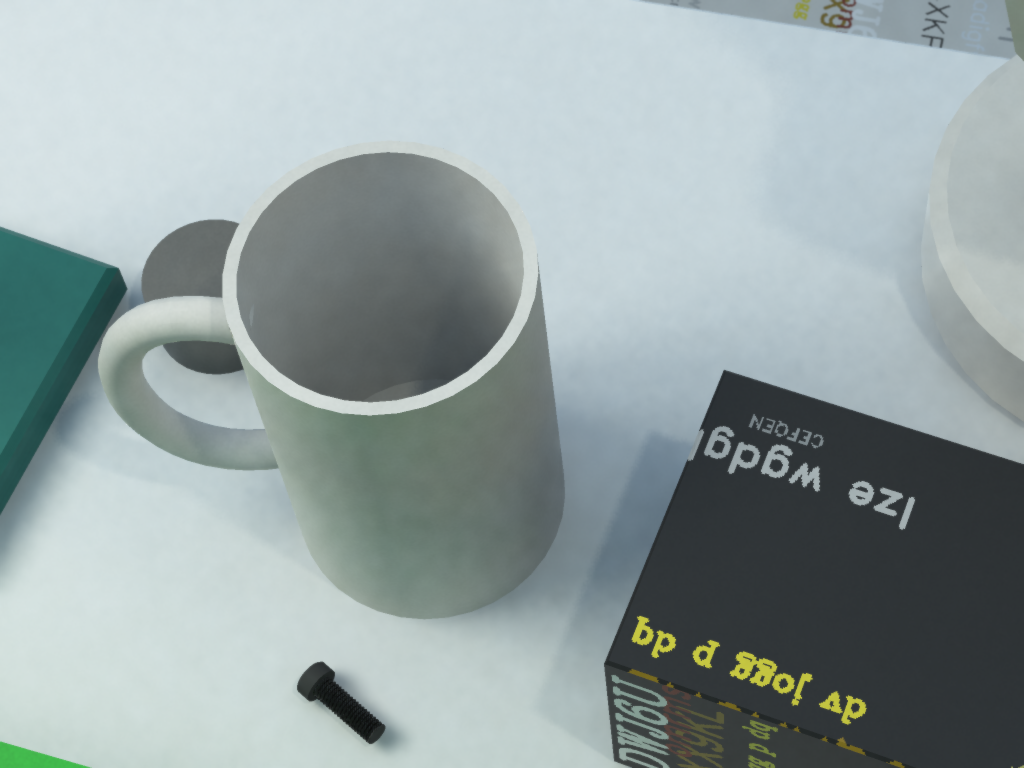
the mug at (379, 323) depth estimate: 0.600 metres
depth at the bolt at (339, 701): 0.586 metres
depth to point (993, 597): 0.526 metres
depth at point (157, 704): 0.597 metres
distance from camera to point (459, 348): 0.611 metres
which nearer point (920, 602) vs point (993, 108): Point (920, 602)
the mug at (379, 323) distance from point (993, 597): 0.165 metres
